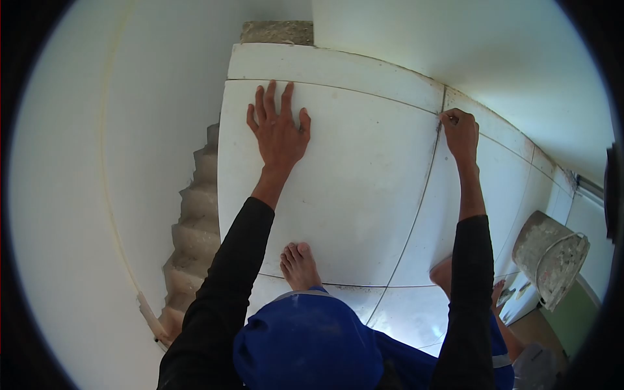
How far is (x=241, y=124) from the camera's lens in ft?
1.292

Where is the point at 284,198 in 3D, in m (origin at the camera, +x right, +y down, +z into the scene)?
(-0.069, 0.011, 0.451)

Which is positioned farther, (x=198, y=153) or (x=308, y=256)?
(x=198, y=153)

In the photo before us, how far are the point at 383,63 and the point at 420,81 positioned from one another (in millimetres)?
95

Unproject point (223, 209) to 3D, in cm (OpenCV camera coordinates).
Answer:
(-23.0, 4.0, 46.1)

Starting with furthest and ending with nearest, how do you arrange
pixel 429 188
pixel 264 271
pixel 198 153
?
pixel 198 153 > pixel 264 271 > pixel 429 188

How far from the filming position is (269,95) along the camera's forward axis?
0.353 metres

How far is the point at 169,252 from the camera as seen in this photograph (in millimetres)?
1162

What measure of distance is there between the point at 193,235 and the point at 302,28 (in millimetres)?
1550

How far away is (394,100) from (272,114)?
0.837 ft

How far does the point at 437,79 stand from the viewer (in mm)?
342

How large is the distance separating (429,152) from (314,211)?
306 millimetres

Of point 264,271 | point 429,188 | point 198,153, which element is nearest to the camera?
point 429,188

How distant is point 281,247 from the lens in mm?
493

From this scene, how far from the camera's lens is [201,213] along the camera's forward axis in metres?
1.435

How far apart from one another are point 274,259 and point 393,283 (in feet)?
1.187

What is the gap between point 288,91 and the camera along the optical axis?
1.153 ft

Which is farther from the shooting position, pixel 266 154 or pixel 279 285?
pixel 279 285

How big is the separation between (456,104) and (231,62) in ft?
1.760

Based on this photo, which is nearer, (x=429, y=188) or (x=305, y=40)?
(x=305, y=40)

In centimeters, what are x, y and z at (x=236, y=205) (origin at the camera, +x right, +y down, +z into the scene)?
(-18.7, 2.9, 45.1)

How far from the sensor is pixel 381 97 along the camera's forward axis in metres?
0.370

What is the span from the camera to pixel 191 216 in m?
1.376
